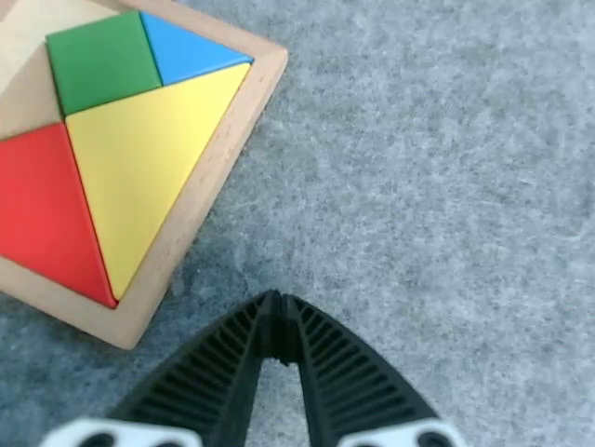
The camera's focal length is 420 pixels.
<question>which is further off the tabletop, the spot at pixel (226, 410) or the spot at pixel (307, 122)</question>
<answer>The spot at pixel (226, 410).</answer>
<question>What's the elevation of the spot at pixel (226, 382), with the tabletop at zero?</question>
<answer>4.7 centimetres.</answer>
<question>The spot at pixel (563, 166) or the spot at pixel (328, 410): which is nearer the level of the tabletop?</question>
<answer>The spot at pixel (563, 166).</answer>
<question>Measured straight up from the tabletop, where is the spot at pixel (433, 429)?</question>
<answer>6.3 centimetres.</answer>
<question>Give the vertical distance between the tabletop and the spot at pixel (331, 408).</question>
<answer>5.4 centimetres.</answer>
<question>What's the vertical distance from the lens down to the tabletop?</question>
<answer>14.5 centimetres.</answer>
